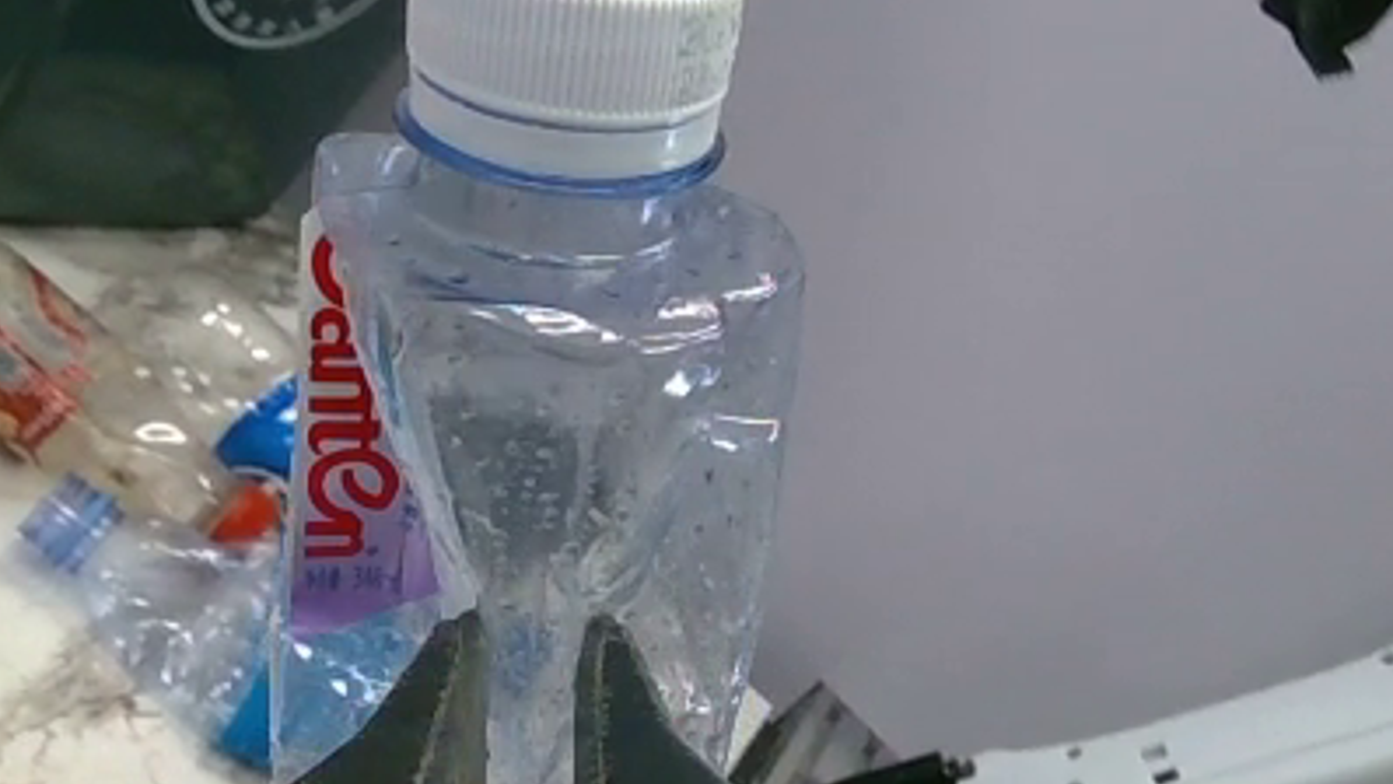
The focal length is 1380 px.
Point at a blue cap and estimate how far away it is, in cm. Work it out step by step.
Location: (78, 516)
Opposite edges: (39, 557), (101, 495)
Size in the image = sqrt((101 - 39)**2 + (557 - 495)**2) = 88 px
Actual size ~ 3.0 cm
Distance = focal length * actual size / size in the image = 1380 * 3.0 / 88 = 47.0 cm
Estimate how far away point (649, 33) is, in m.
0.12
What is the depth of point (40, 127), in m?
0.57
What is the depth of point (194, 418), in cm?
60.5
